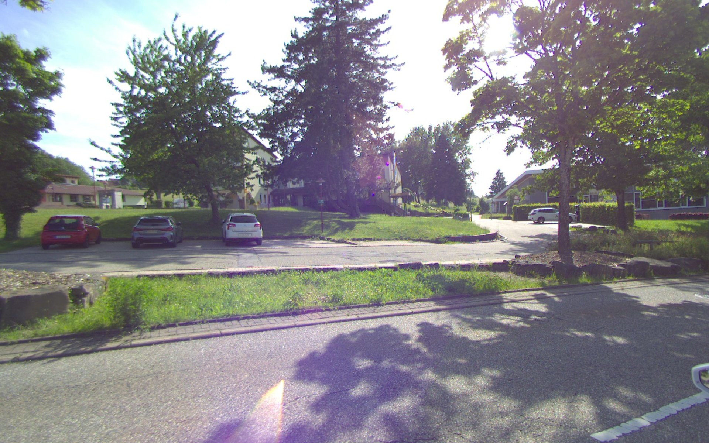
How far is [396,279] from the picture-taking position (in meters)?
7.85

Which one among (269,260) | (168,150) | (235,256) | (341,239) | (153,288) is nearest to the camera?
(153,288)

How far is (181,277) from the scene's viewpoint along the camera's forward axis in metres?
7.68

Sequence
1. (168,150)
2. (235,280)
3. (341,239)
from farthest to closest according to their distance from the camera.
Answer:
(168,150) → (341,239) → (235,280)

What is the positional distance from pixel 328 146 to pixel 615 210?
22399 mm

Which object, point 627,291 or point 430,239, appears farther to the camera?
point 430,239

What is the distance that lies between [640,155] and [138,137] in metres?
31.8

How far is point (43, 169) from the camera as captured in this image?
18659 mm

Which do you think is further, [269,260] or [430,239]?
[430,239]

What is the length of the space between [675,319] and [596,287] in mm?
2520

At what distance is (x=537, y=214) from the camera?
125ft

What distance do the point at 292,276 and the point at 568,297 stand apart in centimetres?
567

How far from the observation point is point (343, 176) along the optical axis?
110 feet

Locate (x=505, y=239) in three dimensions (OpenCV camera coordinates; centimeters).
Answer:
(856, 87, 2101)

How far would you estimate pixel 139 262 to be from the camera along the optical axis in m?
11.6

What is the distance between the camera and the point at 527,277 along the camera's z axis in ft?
29.9

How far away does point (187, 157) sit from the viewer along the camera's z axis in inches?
880

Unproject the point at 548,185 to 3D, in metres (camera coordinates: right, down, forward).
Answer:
(13.98, -2.75, 26.61)

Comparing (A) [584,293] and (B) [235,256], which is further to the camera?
(B) [235,256]

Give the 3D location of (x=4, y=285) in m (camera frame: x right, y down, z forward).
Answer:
(-4.77, 0.80, 4.92)

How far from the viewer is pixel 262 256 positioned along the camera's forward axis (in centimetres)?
1360

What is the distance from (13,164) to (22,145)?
3.15 ft

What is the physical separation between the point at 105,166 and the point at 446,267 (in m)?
20.6
